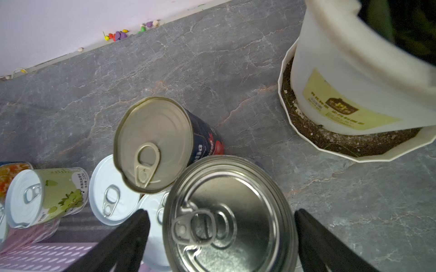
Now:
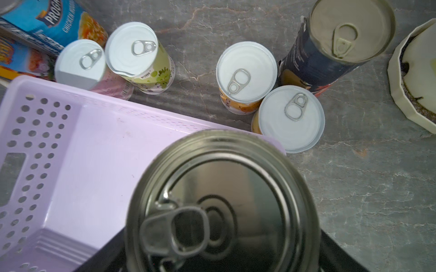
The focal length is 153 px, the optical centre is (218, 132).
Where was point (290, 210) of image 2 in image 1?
moved
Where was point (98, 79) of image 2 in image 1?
[3, 239]
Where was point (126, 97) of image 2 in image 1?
[54, 225]
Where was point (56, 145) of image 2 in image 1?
out of view
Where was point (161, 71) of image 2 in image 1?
[62, 201]
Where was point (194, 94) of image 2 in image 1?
hidden
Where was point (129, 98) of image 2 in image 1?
[59, 223]
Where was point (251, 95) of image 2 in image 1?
[124, 212]
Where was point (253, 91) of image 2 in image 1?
[124, 207]
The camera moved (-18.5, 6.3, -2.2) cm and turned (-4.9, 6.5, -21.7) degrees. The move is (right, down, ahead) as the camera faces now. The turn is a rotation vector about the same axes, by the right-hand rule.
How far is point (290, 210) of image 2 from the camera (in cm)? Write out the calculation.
Same point in image 1: it moved, so can't triangulate
Depth by eye ≈ 7.0 cm
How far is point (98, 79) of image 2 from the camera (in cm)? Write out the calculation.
Same point in image 1: (3, 239)
Lens distortion: small, but non-square pixels can throw off triangulation
Depth by eye ≈ 20.2 cm
